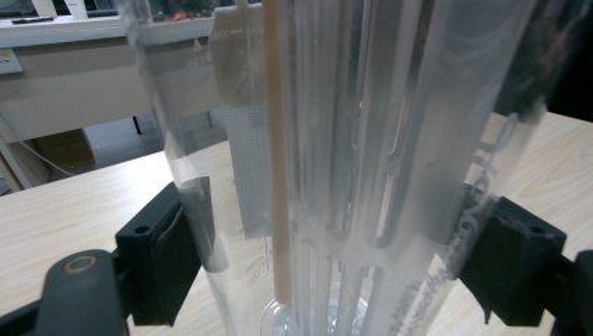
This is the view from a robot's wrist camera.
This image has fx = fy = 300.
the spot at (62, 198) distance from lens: 1.2 feet.
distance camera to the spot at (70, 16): 4.5 feet.
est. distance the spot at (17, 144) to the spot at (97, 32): 2.1 feet.
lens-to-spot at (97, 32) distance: 4.0 feet.
